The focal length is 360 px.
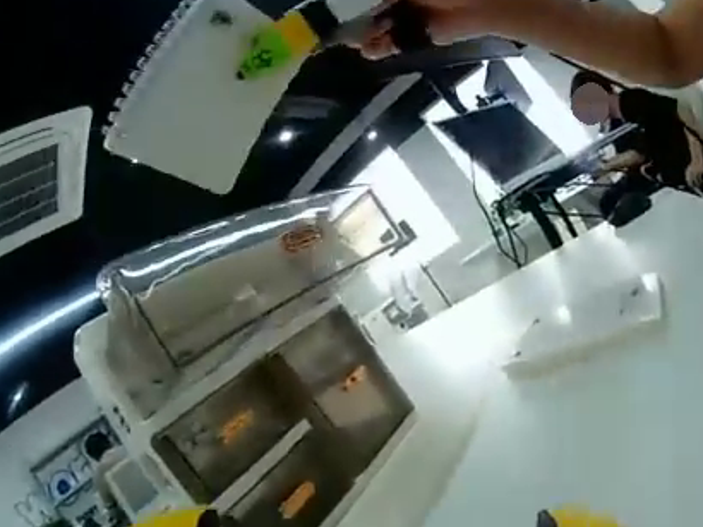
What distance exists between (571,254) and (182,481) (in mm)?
612

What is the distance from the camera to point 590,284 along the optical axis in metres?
0.35

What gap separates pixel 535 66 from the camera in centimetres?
368.8

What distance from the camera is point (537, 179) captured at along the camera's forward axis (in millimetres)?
674

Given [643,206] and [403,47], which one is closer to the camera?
[403,47]

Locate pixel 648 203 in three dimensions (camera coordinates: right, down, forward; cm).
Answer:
(49.4, -13.5, 45.8)

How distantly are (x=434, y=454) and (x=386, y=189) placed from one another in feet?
16.43

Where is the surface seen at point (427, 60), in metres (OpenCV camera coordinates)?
(0.171, -0.506, 0.774)

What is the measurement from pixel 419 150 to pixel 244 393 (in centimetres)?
491.0

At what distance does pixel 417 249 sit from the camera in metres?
4.92

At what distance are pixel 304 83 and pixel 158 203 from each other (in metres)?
1.87

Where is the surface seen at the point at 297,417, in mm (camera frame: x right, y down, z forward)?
(-45, 120, 266)

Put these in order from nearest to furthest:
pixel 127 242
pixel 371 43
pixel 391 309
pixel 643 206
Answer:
pixel 371 43 < pixel 643 206 < pixel 127 242 < pixel 391 309

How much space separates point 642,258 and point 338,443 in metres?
0.37

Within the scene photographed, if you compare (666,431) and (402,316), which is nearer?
(666,431)

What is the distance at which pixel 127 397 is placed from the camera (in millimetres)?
199

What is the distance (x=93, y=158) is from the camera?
218.6 cm

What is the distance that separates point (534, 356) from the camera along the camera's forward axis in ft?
0.85

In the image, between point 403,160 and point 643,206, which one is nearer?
point 643,206

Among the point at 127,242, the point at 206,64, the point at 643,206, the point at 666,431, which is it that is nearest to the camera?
the point at 666,431

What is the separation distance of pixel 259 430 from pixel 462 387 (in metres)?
0.21

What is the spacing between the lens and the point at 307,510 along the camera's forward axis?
222 millimetres

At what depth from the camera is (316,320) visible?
0.33m
